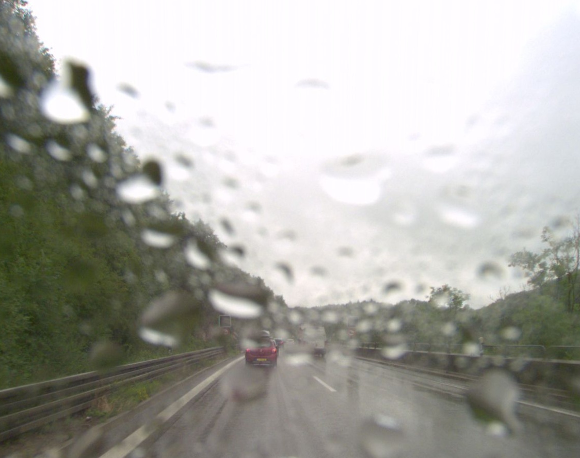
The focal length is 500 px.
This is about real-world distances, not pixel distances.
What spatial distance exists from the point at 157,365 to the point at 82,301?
4.38m

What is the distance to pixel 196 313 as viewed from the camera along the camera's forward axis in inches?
1653

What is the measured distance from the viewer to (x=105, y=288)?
14348 millimetres

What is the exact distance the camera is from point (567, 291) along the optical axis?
29.5 meters

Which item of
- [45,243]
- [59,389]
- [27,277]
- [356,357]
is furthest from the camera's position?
[356,357]

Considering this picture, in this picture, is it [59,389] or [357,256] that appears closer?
[59,389]

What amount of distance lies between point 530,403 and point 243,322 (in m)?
36.4

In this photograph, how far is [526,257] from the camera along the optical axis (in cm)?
3550

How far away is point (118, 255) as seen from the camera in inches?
891

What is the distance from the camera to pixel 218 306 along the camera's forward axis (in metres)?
45.9

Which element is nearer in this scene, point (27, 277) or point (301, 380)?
point (27, 277)

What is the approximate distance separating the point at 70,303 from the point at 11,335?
433cm

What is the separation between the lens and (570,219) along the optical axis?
30.2 meters

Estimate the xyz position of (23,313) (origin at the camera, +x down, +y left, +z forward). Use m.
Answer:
(1.76, 5.71, 10.18)

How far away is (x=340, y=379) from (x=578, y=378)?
118 ft

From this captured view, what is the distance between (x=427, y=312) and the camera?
44252mm

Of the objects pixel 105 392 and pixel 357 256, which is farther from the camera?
pixel 357 256

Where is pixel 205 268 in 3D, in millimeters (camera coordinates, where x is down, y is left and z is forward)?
(3798, 8017, 46227)

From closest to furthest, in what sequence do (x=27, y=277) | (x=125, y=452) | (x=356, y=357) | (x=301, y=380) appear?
(x=125, y=452), (x=27, y=277), (x=301, y=380), (x=356, y=357)

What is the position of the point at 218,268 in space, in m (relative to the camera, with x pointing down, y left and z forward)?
(3.82, 6.85, 46.44)

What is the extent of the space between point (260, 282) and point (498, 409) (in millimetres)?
31585

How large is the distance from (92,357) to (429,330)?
36.0 m

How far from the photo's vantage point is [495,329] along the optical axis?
17.8 meters
